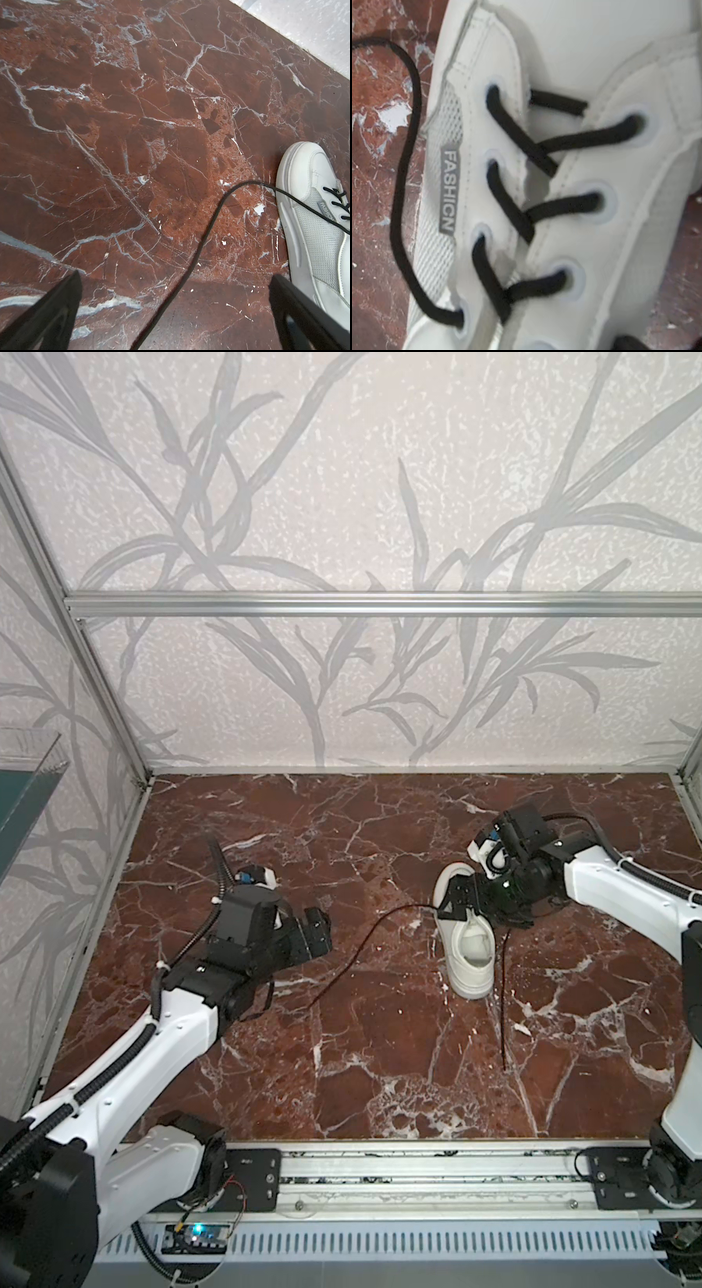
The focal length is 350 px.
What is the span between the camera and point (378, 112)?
17.1 centimetres

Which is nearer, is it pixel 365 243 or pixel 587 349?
pixel 587 349

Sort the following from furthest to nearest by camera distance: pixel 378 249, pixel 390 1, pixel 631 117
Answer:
pixel 378 249 → pixel 390 1 → pixel 631 117

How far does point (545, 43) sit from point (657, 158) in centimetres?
3.8

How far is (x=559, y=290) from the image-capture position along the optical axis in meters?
0.090

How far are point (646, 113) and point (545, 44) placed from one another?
30 millimetres

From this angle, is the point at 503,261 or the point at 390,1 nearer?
the point at 503,261

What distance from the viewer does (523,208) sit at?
0.317 ft

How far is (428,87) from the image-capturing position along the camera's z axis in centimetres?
16.0

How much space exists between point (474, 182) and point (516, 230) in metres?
0.017

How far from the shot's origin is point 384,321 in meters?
0.204

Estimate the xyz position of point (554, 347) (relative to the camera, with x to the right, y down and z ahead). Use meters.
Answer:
(0.005, 0.038, 0.091)

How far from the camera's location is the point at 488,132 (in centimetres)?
9.8

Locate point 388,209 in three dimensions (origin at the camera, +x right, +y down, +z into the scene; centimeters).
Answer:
(-7.7, 1.9, 18.4)

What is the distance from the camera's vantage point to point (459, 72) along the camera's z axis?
100 millimetres

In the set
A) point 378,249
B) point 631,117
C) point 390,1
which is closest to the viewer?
point 631,117

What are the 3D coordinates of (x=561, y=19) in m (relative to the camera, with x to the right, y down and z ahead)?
(0.008, -0.038, 0.095)

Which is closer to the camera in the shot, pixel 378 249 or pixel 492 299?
pixel 492 299

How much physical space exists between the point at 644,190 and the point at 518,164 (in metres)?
0.029

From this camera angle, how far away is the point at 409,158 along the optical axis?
17.2cm

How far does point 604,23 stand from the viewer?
92 mm

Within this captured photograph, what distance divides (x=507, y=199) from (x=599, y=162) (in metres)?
0.024

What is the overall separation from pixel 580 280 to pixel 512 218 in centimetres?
2.0
